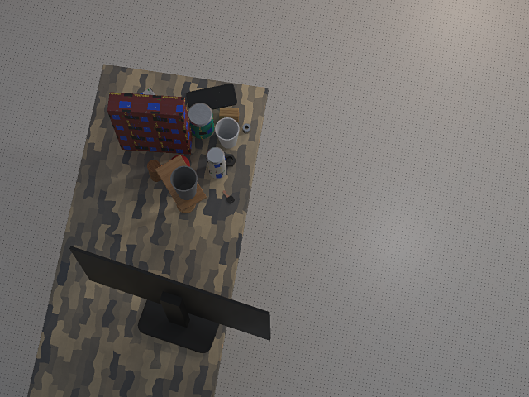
pixel (422, 116) camera range (metres): 4.1
the cup at (227, 131) depth from viewpoint (metres): 3.4
the cylinder at (153, 171) distance from the monitor at (179, 302) (metres): 0.5
the monitor at (179, 302) z-depth (metres): 2.9
depth at the box at (150, 122) (metres): 3.1
measured depth of the cylinder at (153, 171) (metres): 3.3
